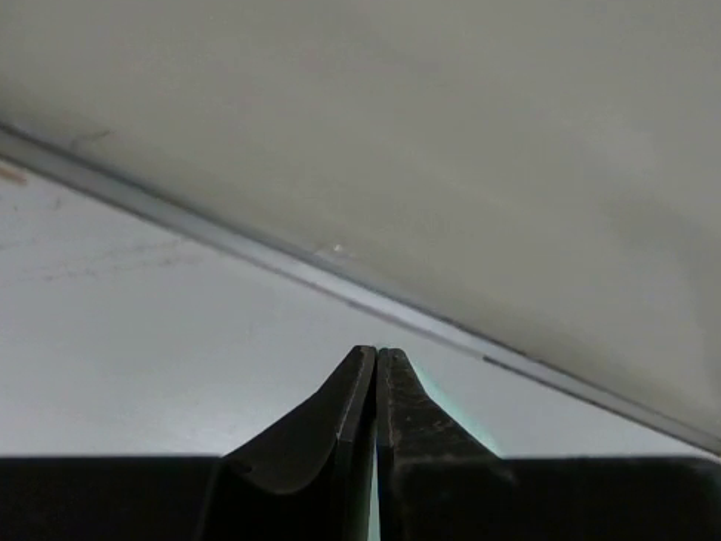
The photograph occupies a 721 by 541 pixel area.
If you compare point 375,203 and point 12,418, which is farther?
point 375,203

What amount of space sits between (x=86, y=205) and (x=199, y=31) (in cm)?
21.4

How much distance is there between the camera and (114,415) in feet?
1.561

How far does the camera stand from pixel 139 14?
0.395 metres

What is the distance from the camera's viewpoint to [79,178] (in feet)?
1.764

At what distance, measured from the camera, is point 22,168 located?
0.517 m

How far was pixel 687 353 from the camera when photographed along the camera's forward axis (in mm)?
672

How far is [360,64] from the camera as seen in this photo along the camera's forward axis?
15.59 inches

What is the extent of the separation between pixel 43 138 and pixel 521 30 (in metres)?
0.421

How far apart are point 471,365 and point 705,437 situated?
1.611ft

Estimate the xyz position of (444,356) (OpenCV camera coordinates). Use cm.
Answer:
(9.9, 10.1, 67.1)

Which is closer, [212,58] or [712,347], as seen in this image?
[212,58]

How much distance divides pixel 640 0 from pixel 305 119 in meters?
0.241

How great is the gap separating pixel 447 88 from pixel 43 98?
12.92 inches

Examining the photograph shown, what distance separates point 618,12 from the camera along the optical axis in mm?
327

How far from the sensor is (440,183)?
486mm

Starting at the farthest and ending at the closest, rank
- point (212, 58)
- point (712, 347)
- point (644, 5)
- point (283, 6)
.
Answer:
point (712, 347), point (212, 58), point (283, 6), point (644, 5)

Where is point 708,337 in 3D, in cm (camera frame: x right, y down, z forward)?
(39.5, 7.5, 62.7)

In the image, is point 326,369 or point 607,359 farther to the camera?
point 607,359

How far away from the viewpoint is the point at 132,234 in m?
0.541

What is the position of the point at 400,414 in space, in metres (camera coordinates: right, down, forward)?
(0.007, 0.024, 0.095)

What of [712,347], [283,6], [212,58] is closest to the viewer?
[283,6]

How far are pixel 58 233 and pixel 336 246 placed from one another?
25.2cm
